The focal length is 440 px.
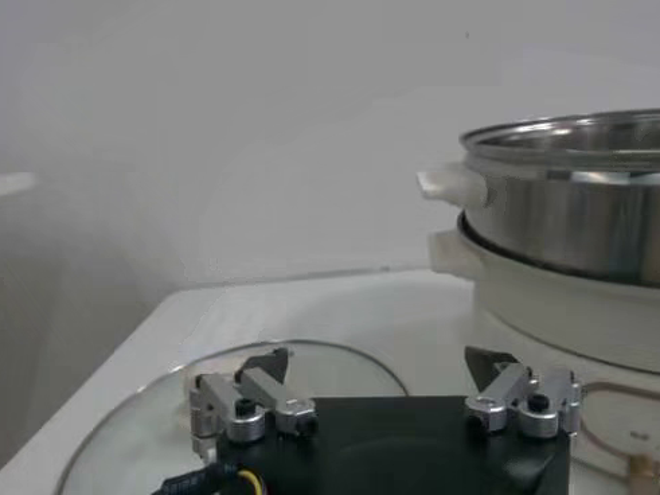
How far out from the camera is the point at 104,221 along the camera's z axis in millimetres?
682

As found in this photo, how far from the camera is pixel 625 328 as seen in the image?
24.4 centimetres

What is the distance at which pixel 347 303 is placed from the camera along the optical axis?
1.944ft

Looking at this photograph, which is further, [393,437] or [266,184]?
[266,184]

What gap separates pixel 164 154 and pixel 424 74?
1.240 ft

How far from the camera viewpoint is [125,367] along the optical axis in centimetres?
50.6

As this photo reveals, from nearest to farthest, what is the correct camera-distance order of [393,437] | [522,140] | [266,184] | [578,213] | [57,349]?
1. [393,437]
2. [578,213]
3. [522,140]
4. [266,184]
5. [57,349]

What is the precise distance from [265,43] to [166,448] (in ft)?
1.591

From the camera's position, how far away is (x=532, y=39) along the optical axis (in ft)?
1.826

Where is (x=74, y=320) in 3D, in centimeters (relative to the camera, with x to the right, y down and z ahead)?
(-41.8, 12.0, 74.3)

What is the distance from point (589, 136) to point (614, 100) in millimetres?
218

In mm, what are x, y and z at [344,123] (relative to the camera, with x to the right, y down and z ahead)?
(21, -171, 611)

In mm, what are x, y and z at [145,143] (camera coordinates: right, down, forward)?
(-260, -147, 639)

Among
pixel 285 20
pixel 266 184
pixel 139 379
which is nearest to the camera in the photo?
pixel 139 379

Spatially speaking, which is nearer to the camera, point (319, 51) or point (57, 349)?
point (319, 51)

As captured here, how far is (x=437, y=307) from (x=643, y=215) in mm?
344

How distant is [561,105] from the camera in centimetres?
58.2

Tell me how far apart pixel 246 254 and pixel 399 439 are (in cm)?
55.9

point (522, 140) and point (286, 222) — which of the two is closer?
point (522, 140)

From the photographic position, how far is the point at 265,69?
1.952 feet

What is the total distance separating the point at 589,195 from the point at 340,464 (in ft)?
0.634

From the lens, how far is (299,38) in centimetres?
57.9

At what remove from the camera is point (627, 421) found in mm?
260
